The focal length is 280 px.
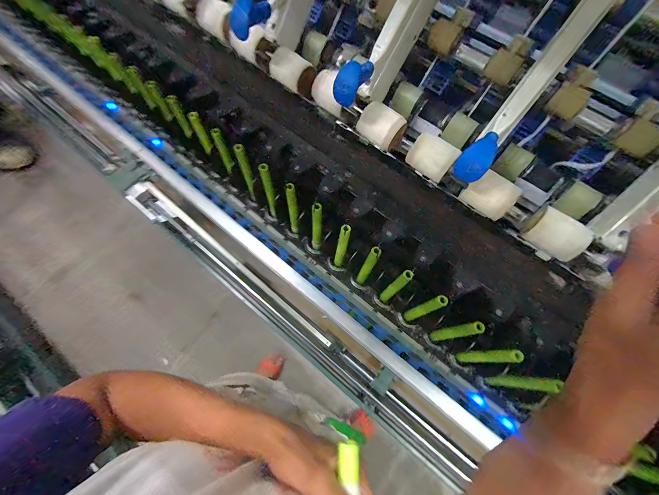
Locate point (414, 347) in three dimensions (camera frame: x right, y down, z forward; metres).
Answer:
(0.195, 0.229, 0.643)

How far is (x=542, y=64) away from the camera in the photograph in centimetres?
23.1

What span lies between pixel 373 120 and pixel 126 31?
632mm

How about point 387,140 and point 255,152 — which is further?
point 255,152

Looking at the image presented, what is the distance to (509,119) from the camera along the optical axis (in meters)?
0.251

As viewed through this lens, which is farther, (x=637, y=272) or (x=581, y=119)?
(x=581, y=119)

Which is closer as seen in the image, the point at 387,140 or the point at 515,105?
the point at 515,105

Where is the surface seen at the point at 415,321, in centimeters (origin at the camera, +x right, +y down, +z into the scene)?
(19.4, 16.7, 63.4)

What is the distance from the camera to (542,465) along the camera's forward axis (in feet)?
0.737

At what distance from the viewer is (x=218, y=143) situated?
1.997ft

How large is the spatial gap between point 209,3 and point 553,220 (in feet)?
1.648

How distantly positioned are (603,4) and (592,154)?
0.140m

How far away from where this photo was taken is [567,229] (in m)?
0.320

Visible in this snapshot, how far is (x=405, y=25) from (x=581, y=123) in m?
0.207

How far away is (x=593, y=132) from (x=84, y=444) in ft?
1.978

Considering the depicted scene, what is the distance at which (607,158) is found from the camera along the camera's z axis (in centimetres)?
28.9

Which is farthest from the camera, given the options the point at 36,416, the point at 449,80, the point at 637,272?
the point at 449,80

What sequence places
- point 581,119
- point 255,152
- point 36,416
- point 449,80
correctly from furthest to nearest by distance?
1. point 255,152
2. point 449,80
3. point 581,119
4. point 36,416

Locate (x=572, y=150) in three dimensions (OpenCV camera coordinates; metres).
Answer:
(0.261, -0.103, 0.300)

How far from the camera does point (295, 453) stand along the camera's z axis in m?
0.260

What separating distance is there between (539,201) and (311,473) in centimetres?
36.6

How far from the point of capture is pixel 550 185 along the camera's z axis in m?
0.317

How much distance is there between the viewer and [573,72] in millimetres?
273
